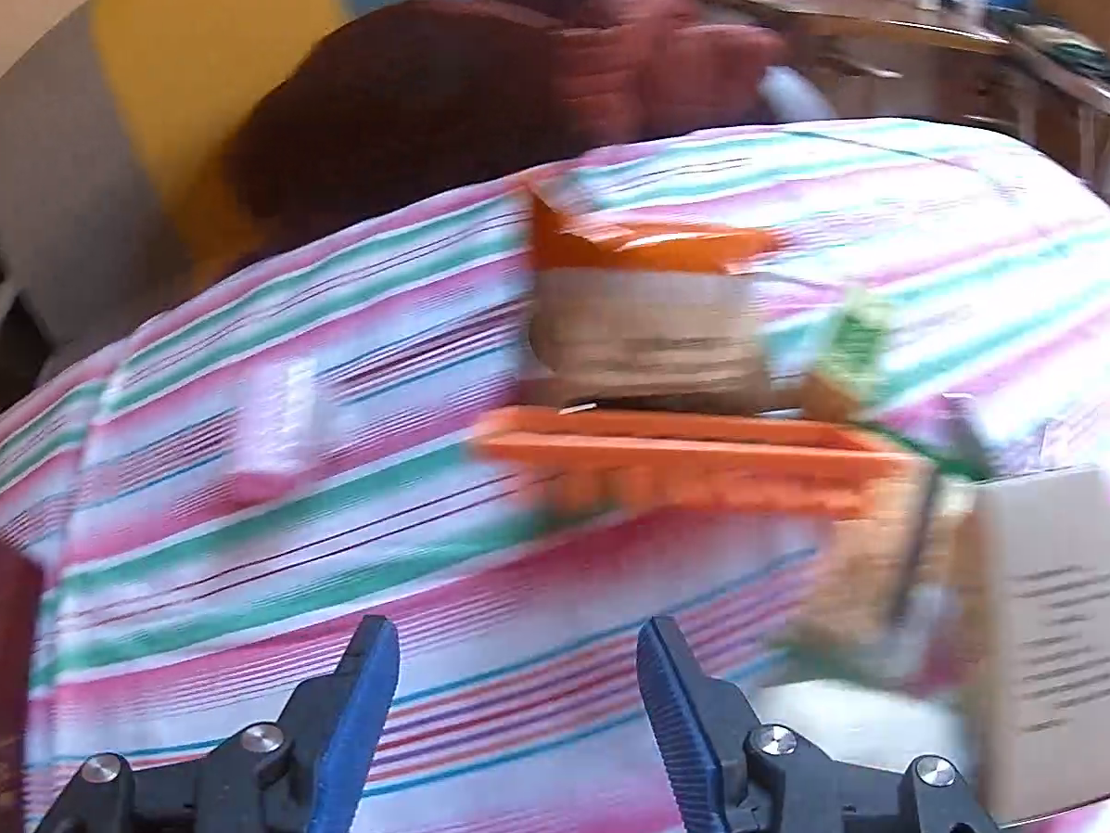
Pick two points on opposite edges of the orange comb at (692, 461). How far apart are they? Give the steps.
Actual size ~ 3.0 cm
Edge pixels: (691, 506), (695, 414)
Size in pixels = sqrt((695 - 691)**2 + (506 - 414)**2) = 92 px
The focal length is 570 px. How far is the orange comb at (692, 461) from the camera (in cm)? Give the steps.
Distance from the camera = focal length * actual size / size in pixels = 570 * 3.0 / 92 = 18.6 cm
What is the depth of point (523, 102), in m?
0.400
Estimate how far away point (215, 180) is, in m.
0.708
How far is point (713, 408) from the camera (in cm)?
20.8
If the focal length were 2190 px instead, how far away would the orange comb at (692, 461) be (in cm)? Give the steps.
Distance from the camera = focal length * actual size / size in pixels = 2190 * 3.0 / 92 = 71.4 cm
